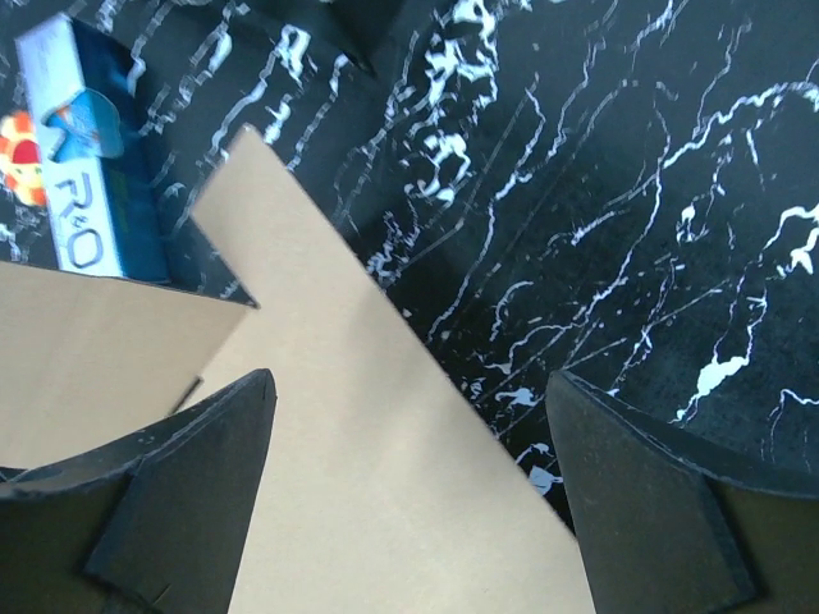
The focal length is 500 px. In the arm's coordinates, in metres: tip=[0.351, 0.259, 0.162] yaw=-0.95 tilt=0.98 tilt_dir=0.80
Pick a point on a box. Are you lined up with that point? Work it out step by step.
Box: pixel (83, 115)
Where the gripper would land if lowered vertically: (479, 367)
Error right in the picture ≈ -0.250 m
Error up in the picture ≈ 0.165 m
Picture right, in the arm's axes = (cos(yaw), sin(yaw)) = (cos(-0.95), sin(-0.95)) = (0.582, -0.813)
Picture up, in the arm's axes = (-sin(yaw), cos(yaw)) = (0.813, 0.582)
Move = error right × picture right + error up × picture up = -0.250 × (0.582, -0.813) + 0.165 × (0.813, 0.582) = (-0.011, 0.299) m
Goal = tip + move = (0.351, 0.259) + (-0.011, 0.299) = (0.340, 0.558) m
Distance to move = √((-0.011)² + 0.299²) = 0.299 m
Lined up (within 0.02 m)? 0.299 ≥ 0.02, so no
